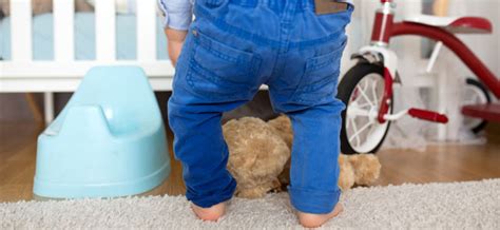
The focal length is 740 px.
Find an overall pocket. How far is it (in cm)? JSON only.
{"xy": [220, 70], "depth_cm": 126.2}
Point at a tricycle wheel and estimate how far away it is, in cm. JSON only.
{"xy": [362, 109], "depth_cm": 197.3}
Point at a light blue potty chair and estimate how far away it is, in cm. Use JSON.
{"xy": [104, 139], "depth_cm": 153.8}
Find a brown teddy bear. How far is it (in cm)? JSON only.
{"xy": [273, 158], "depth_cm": 152.0}
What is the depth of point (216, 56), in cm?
125.1
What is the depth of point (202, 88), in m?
1.291
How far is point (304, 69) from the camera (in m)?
1.270
